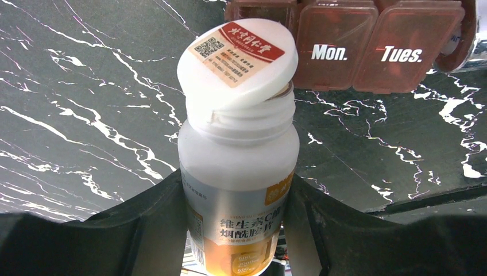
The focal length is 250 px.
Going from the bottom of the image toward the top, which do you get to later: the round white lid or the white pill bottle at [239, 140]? the round white lid
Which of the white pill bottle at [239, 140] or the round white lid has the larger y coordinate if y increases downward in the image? the white pill bottle
